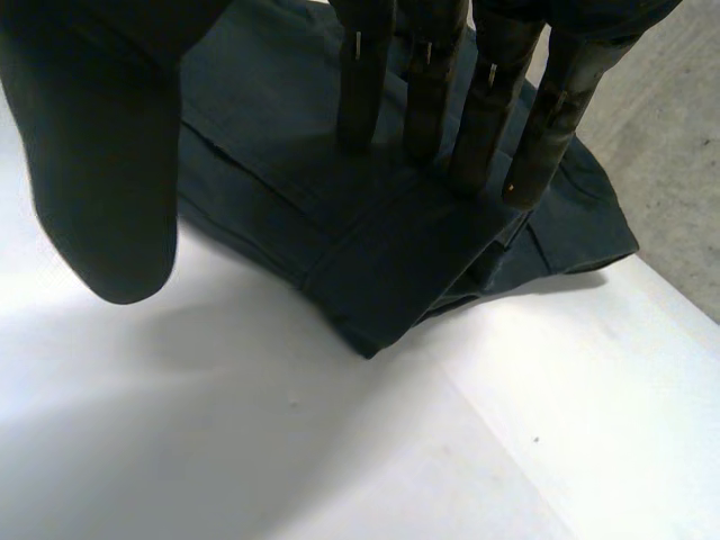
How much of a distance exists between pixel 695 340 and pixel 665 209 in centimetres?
20.0

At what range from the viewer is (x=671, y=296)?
0.519m

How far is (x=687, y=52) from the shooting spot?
54.6 cm

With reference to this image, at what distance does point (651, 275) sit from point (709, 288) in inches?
3.07

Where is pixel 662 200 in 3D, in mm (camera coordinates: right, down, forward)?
(403, -86, 578)

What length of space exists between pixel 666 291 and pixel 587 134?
0.805ft

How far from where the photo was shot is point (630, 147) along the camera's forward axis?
0.596 m

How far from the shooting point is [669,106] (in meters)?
0.564

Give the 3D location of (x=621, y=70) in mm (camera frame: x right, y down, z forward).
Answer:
(360, -266, 594)

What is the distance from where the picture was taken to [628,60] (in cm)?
58.9

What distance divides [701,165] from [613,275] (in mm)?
214

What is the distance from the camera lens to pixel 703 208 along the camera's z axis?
1.807 feet

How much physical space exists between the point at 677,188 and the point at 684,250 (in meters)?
0.080

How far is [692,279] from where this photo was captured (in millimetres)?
564

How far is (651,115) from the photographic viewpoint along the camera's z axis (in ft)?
1.894

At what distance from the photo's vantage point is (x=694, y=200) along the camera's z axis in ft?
1.824

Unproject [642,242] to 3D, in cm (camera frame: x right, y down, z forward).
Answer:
(38.9, -3.2, 59.5)
